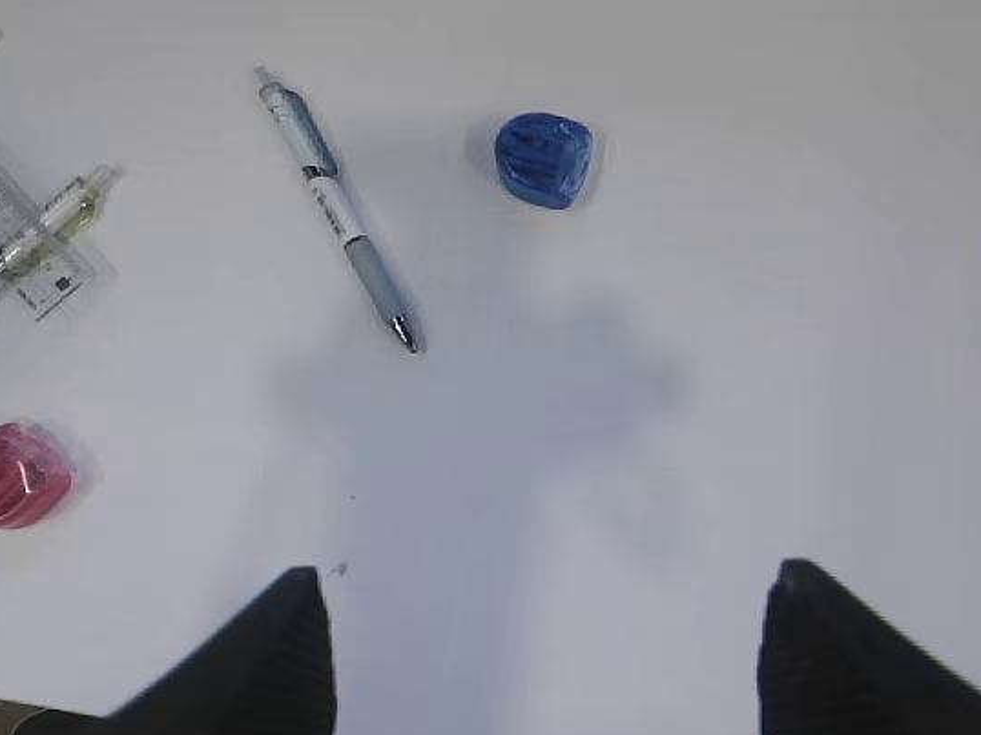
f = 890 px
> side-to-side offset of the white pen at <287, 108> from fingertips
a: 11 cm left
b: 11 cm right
a: 11 cm left
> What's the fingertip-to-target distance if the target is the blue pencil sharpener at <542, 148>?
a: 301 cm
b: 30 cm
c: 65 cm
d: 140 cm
b: 30 cm
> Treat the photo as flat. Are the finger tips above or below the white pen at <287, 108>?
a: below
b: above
a: below
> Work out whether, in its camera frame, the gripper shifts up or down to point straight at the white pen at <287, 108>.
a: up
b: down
a: up
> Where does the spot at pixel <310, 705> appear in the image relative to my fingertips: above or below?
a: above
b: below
b: below
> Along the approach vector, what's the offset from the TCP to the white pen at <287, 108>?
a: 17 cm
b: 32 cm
b: 32 cm
